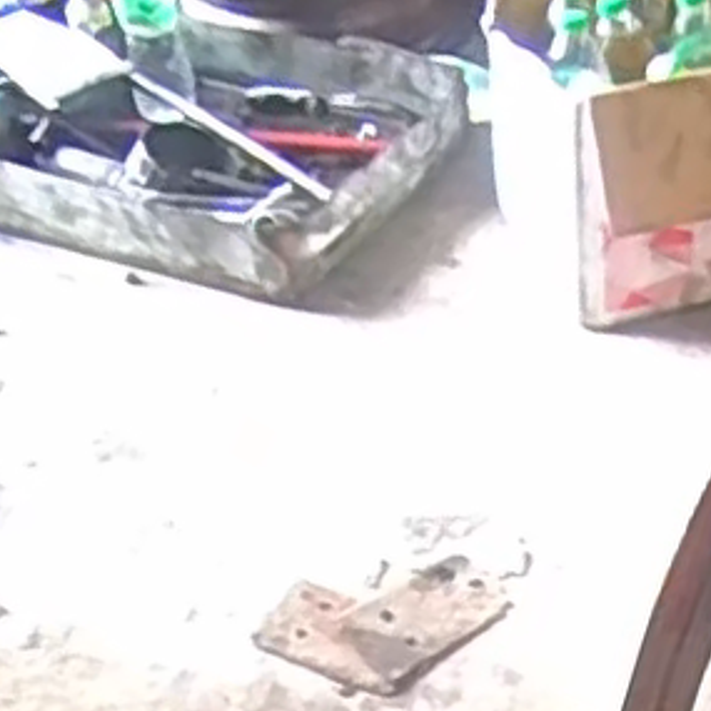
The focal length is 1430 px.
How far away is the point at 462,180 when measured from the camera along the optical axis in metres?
1.661

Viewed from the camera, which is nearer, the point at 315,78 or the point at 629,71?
the point at 629,71

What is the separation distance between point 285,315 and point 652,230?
38.0cm

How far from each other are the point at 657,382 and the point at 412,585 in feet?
1.088

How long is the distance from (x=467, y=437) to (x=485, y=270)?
0.230 metres

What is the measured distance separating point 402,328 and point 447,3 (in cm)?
53.5

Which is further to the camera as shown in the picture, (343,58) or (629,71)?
(343,58)

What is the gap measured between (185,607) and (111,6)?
0.883 m

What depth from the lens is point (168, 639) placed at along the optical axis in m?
1.131

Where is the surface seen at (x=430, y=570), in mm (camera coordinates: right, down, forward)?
(60, 173, 1149)

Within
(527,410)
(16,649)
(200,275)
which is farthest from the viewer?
(200,275)

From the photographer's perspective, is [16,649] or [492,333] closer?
[16,649]

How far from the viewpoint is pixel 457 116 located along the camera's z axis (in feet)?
5.116

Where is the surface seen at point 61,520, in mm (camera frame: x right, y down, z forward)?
(-258, 144, 1255)

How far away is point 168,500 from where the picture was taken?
1.259m

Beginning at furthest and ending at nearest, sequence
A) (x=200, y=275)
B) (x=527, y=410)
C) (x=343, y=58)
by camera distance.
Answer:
(x=343, y=58) → (x=200, y=275) → (x=527, y=410)

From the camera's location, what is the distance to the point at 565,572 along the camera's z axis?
44.54 inches

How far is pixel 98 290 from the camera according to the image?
1.517m

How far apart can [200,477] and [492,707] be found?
36.8 cm

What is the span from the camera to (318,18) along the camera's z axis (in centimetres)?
172.3

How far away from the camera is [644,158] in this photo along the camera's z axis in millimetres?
1216

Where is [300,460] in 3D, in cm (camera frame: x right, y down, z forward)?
(-4.9, 9.5, 128.8)

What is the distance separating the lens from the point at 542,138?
133.5 cm
